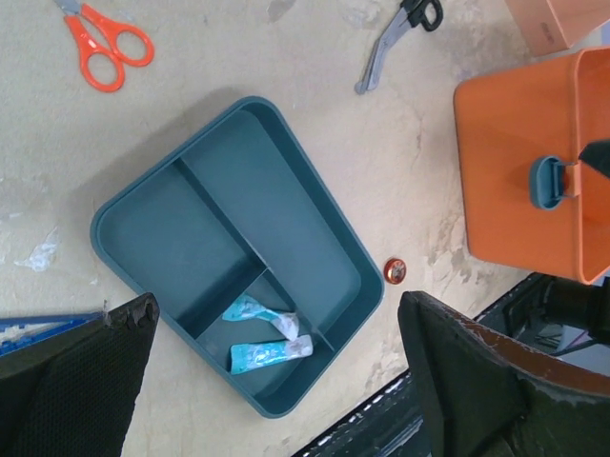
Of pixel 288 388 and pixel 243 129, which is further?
pixel 288 388

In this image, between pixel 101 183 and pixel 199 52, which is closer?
pixel 101 183

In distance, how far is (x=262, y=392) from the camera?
342 mm

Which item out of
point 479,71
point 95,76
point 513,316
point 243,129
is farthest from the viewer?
point 513,316

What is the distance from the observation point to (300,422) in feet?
1.220

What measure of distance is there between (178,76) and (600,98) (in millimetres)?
456

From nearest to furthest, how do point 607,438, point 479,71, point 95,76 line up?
point 607,438 → point 95,76 → point 479,71

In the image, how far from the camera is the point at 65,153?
251 mm

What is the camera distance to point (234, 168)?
311mm

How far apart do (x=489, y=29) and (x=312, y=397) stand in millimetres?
445

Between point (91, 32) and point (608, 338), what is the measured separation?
0.602m

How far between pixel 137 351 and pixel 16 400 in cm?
5.4

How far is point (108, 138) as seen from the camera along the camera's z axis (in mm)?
263

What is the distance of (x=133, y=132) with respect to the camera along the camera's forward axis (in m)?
0.271

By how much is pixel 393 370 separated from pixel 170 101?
34.0 centimetres

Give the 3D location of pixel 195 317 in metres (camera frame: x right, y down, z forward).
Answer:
(-0.081, 0.066, 0.305)

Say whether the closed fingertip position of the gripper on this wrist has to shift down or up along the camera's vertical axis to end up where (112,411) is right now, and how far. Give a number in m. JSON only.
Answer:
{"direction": "down", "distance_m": 0.024}

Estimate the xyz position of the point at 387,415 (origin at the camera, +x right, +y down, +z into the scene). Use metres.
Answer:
(0.087, 0.198, 0.430)

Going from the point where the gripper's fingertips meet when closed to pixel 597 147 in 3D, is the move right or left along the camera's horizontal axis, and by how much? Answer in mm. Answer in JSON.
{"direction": "right", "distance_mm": 164}

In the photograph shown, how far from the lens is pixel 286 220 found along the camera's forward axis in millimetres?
340

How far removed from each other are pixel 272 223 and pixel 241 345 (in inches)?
3.96

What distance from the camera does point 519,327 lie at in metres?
0.553

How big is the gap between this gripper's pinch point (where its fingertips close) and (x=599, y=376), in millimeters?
95

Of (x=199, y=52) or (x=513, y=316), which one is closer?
(x=199, y=52)

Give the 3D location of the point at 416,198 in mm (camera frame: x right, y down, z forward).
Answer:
(115, -31, 426)

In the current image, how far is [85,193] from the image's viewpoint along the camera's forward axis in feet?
0.849

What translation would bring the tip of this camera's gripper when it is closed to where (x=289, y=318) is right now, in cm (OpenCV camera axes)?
(-0.6, 4.8, 19.1)
